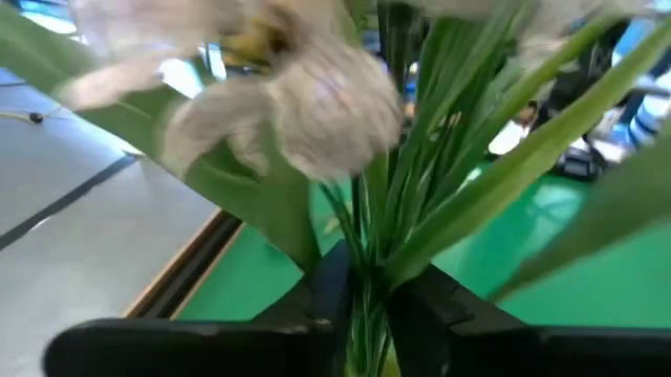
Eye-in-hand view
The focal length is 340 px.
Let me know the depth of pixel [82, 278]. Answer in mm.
1383
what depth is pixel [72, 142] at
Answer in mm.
2182
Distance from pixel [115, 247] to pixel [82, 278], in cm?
18.5
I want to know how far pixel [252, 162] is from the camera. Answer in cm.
9.9
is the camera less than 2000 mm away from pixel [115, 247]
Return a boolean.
true
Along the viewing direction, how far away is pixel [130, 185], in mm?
1893
